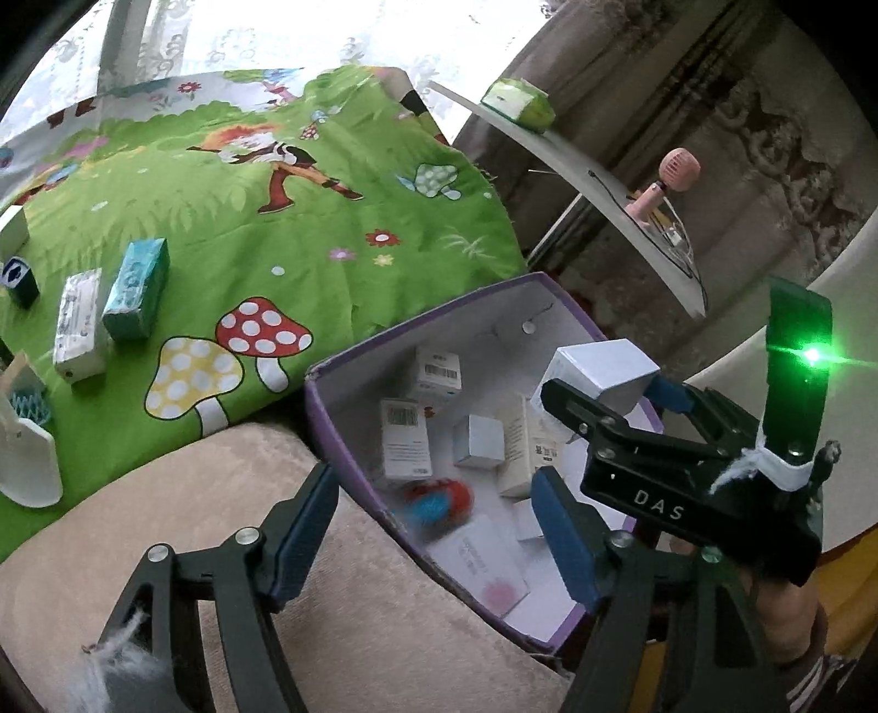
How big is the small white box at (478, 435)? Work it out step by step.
Actual size ≈ 5.1 cm
Edges: (478, 416), (478, 468)
Apparent size = 468 - 416 = 52 px
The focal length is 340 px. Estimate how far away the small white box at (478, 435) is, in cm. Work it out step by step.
Depth = focal length × actual size / apparent size = 340 × 5.1 / 52 = 33.3 cm
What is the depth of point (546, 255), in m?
0.852
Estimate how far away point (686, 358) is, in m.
1.209
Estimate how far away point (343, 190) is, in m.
0.304
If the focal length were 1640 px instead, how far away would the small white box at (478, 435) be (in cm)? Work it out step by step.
Depth = focal length × actual size / apparent size = 1640 × 5.1 / 52 = 160.8 cm
